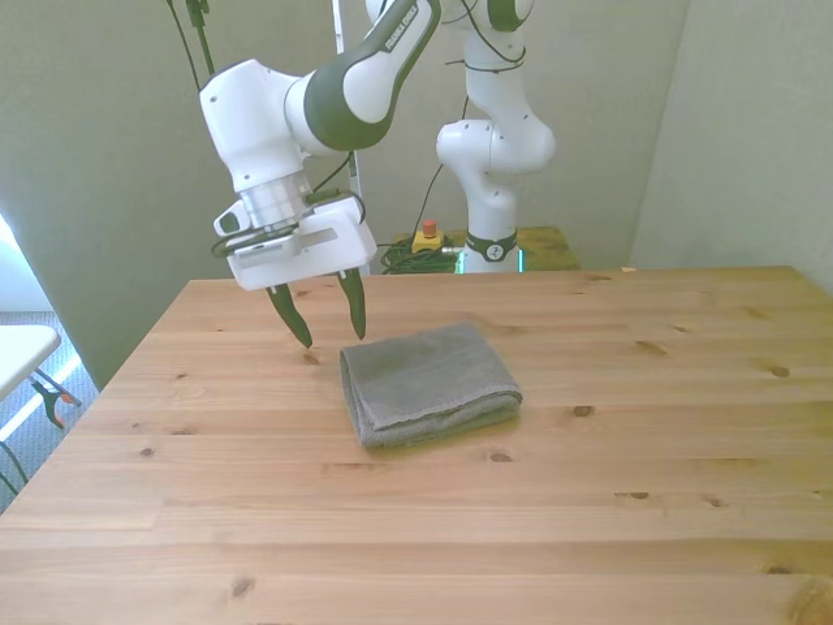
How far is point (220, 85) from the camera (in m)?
0.549
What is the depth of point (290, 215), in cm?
60.0
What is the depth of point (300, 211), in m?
0.606
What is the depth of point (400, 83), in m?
0.592
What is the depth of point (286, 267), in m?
0.650
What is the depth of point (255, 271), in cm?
66.8
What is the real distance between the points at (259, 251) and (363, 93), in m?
0.240
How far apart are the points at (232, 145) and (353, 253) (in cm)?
17.8
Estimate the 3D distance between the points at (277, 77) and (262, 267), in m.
0.229
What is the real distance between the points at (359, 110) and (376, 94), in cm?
2.9
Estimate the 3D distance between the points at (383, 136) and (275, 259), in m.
0.206
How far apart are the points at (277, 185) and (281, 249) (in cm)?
8.6
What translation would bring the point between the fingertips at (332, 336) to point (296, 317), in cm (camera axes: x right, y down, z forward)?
-4.9, -2.7, -0.3
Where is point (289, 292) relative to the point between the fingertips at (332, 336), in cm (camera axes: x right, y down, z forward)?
-5.7, -6.0, -0.8
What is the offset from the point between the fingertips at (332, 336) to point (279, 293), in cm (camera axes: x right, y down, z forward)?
-6.8, -5.8, -1.9
